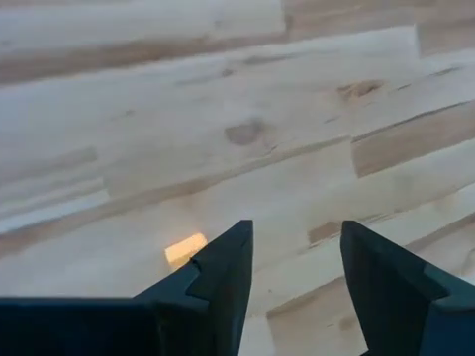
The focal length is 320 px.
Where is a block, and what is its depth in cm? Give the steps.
Position in the image: (185, 248)
Edges: (167, 261), (205, 236)
Apparent size = √((205 − 167)² + (261 − 236)²) = 45 px
Real size ≈ 3.4 cm
Depth = focal length × real size / apparent size = 320 × 3.4 / 45 = 24.2 cm
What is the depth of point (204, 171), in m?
0.249
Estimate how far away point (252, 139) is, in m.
0.262
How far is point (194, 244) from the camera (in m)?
0.251
